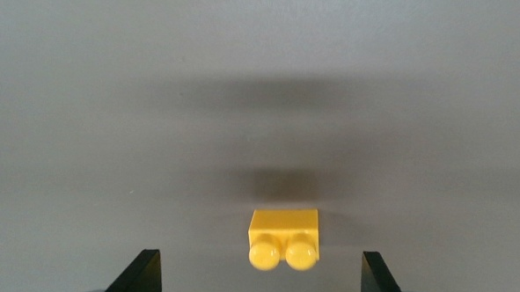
What is the Euclidean distance from the gripper fingertips to the block seen at 280,234? Roughly is fine.
=> 0.13 meters
